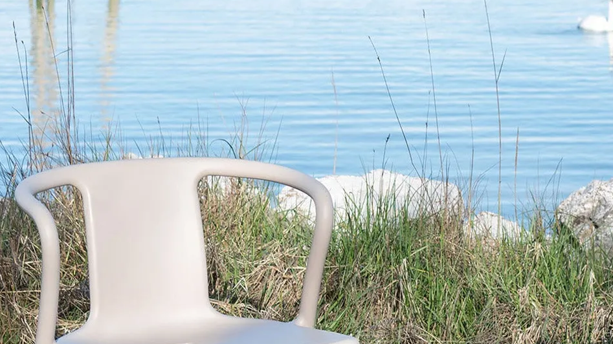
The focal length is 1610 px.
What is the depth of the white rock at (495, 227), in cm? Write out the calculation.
Opposite edges: (468, 221), (522, 235)
Actual size ≈ 20.0 cm
Apparent size = sqrt((522 - 468)^2 + (235 - 221)^2) = 56 px
Distance from the camera = focal length * actual size / apparent size = 1610 * 20.0 / 56 = 575.0 cm
